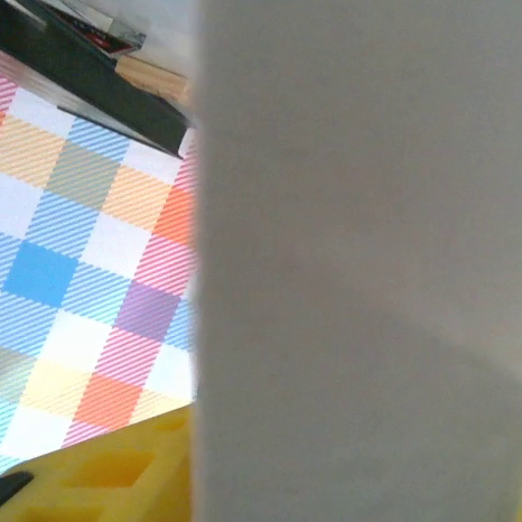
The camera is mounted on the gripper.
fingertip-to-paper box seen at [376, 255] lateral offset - Right: 0.005 m.
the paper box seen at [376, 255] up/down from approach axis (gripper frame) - Up: 0.049 m.
